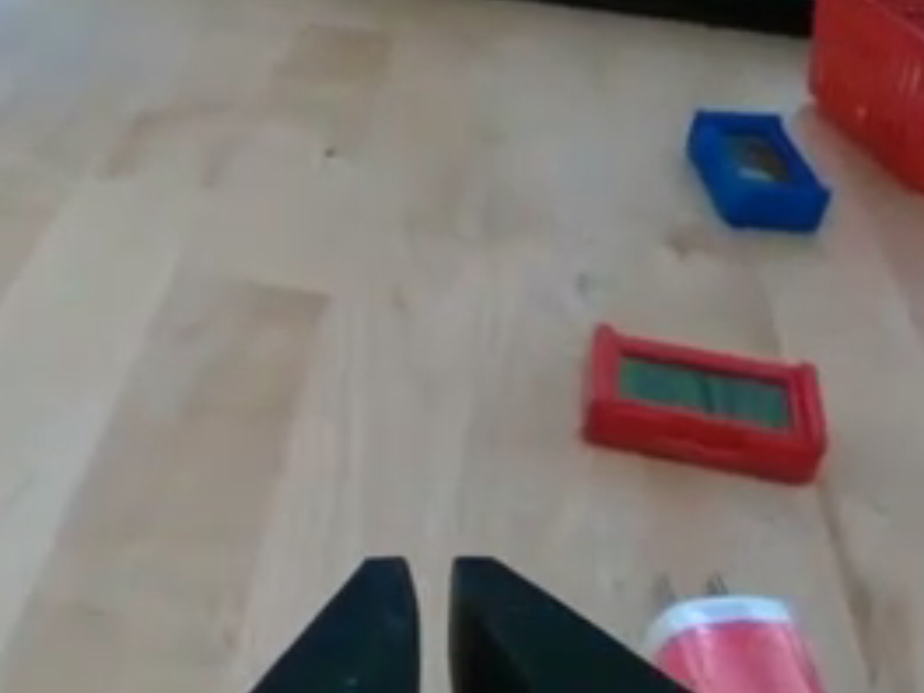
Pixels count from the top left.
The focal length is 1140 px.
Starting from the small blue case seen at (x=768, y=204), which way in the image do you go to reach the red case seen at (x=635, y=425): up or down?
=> down
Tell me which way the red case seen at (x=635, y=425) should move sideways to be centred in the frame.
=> left
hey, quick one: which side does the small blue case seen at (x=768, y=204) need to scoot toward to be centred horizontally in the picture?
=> left
